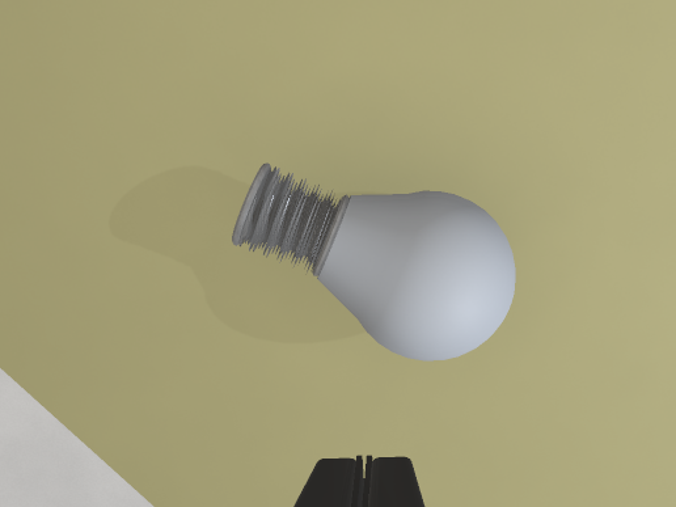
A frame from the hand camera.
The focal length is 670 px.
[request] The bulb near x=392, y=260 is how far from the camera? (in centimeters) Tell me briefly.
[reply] About 17.5 centimeters from the camera.
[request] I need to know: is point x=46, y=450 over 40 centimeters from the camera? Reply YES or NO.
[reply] NO
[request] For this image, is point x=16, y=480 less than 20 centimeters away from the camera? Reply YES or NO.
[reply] NO
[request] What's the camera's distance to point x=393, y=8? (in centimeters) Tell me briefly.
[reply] Around 19.1 centimeters.
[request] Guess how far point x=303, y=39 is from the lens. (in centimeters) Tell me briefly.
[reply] I'd estimate 19.8 centimeters.
